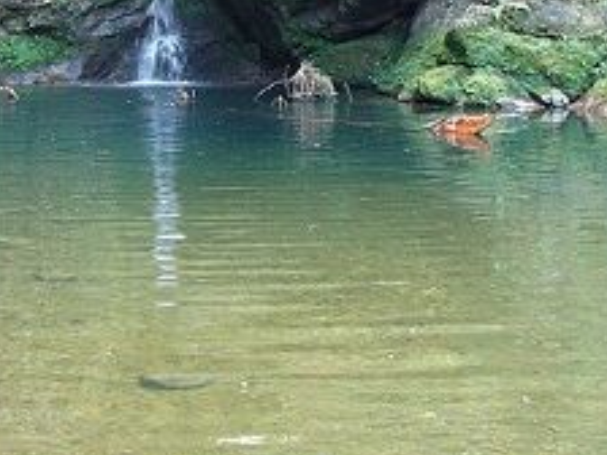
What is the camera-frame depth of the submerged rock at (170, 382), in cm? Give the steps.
Edge pixels: (136, 382), (211, 384)
True size parallel to the image plane ≈ 24.6 cm
Size in pixels = sqrt((211 - 136)^2 + (384 - 382)^2) = 75 px
Focal length ≈ 1330 px
Distance = focal length * true size / size in pixels = 1330 * 24.6 / 75 = 436.2 cm
